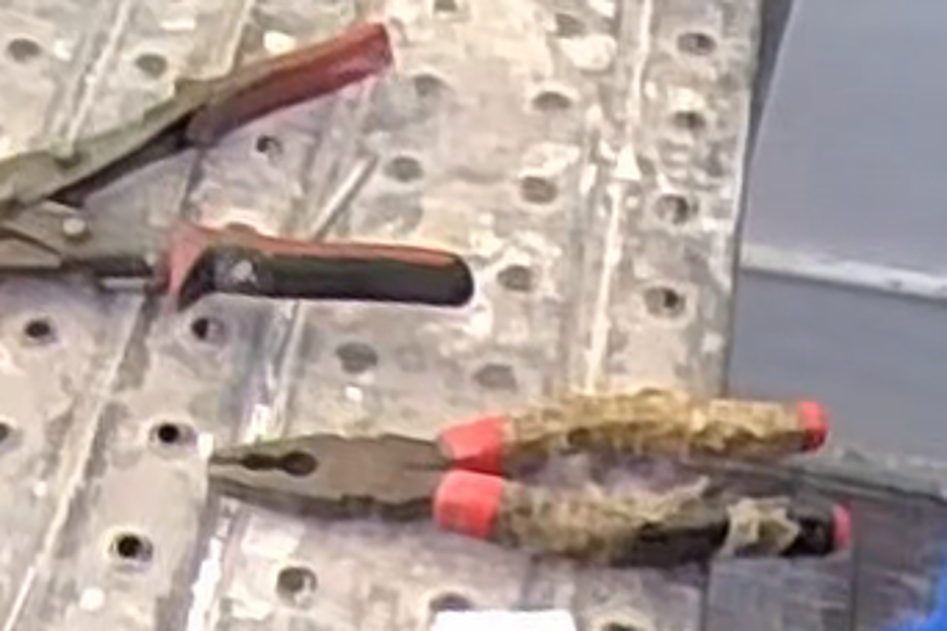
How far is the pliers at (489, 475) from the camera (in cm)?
62.3
